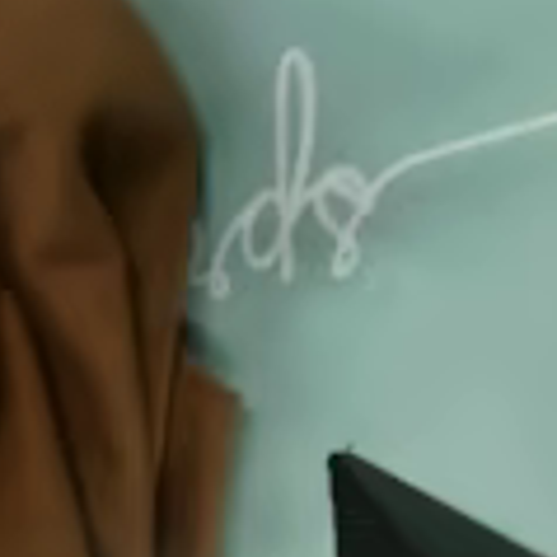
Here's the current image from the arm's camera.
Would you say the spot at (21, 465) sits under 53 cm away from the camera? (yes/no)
Yes
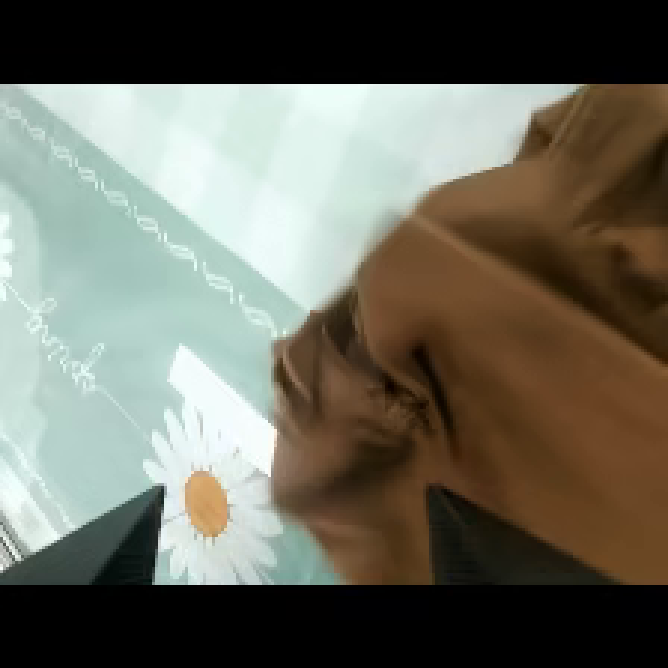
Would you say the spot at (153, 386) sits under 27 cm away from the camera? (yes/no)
No
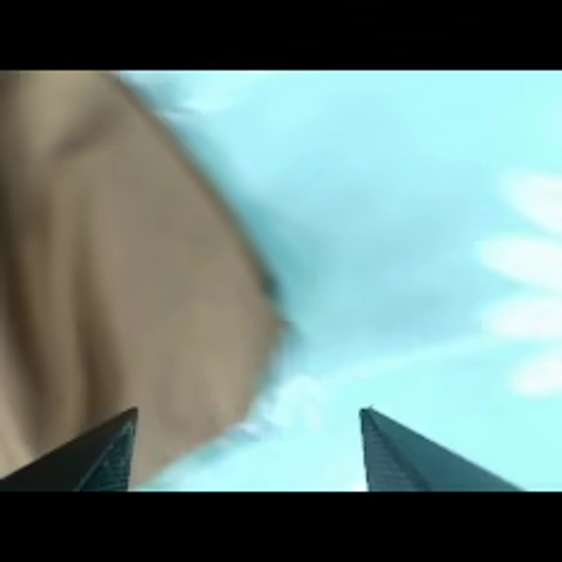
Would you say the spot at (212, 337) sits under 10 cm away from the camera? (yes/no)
No
